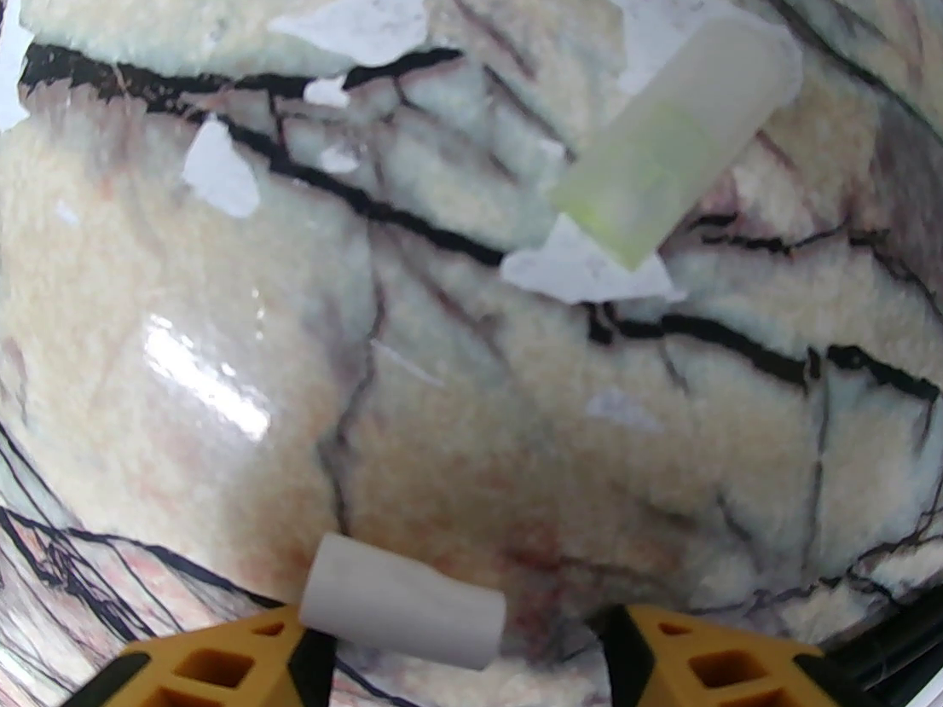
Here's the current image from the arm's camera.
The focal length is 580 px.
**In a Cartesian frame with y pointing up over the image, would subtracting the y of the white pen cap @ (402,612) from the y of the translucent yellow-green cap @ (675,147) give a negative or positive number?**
Positive

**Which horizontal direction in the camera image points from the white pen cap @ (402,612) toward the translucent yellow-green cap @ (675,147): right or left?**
Right

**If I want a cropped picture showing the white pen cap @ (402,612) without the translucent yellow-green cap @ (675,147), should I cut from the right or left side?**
Right

